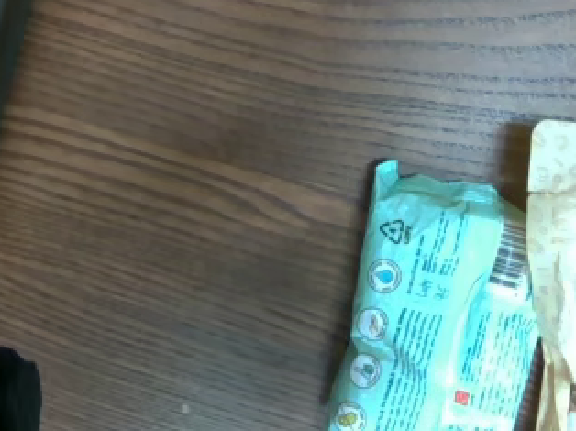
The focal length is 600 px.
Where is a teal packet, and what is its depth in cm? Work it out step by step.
Location: (433, 375)
Opposite edges: (354, 319), (530, 354)
Size in the image = sqrt((530 - 354)^2 + (354 - 319)^2) = 179 px
Physical size ≈ 6.9 cm
Depth = focal length * physical size / size in the image = 600 * 6.9 / 179 = 23.1 cm
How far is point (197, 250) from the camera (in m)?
0.257
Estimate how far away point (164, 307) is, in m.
0.260
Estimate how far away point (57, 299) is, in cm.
26.4
